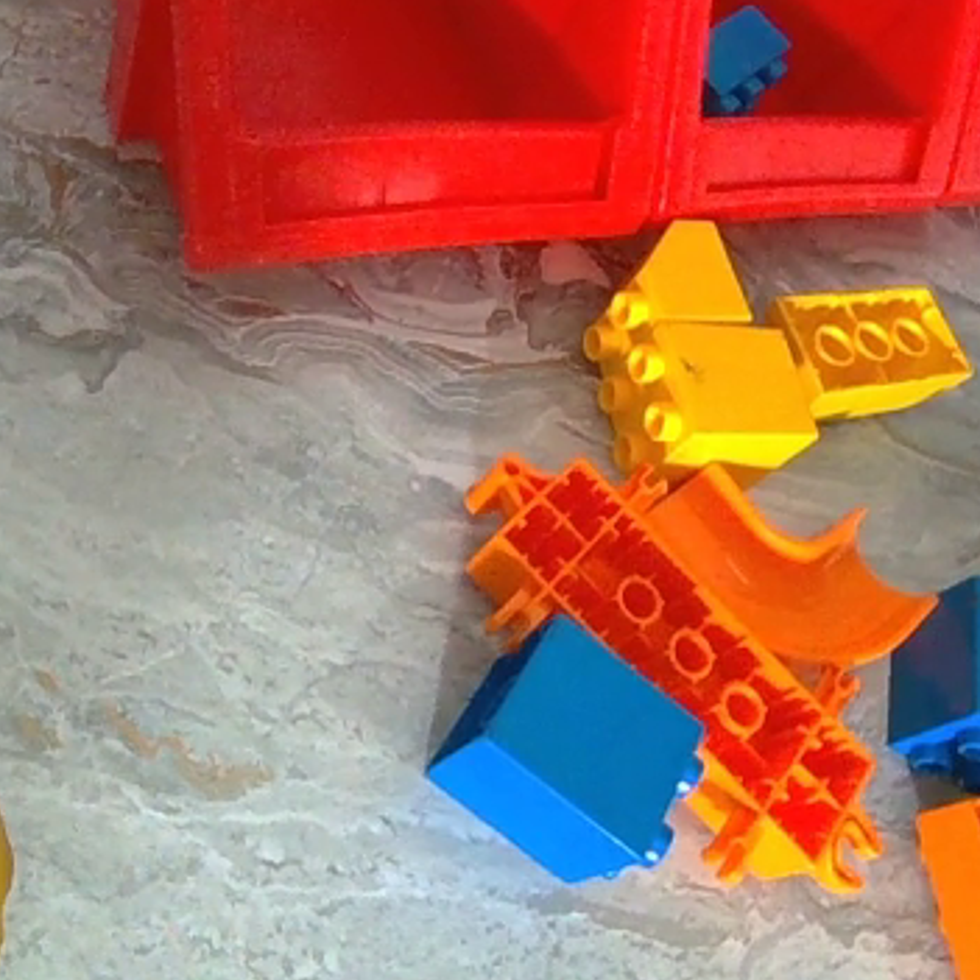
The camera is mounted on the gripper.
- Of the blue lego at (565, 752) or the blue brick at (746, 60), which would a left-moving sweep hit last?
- The blue lego
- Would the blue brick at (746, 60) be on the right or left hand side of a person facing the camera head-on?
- Left
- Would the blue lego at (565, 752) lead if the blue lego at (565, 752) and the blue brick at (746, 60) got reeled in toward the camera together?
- Yes
